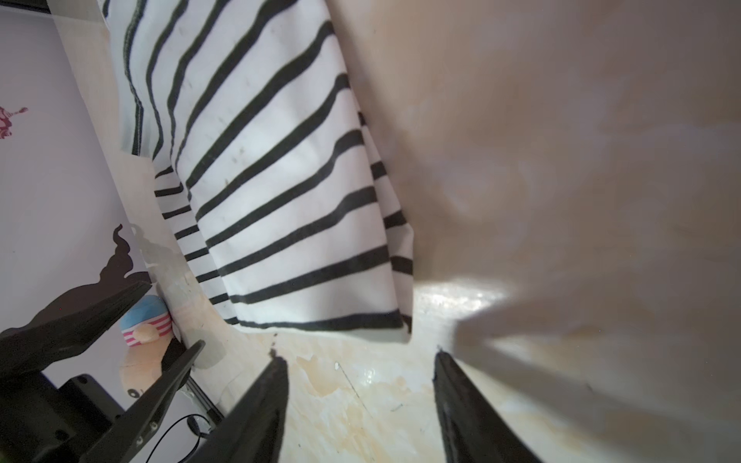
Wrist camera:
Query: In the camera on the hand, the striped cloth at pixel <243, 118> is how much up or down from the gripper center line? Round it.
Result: Move 7 cm up.
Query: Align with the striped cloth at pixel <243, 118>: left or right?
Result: Hmm, left.
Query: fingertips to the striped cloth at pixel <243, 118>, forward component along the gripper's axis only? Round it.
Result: 5 cm or so.
